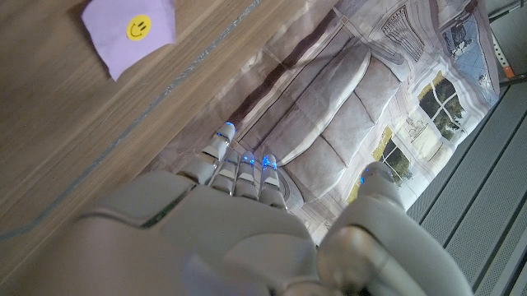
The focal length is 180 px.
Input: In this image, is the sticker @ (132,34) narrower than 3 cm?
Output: yes
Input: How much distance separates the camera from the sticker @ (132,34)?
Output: 16 cm
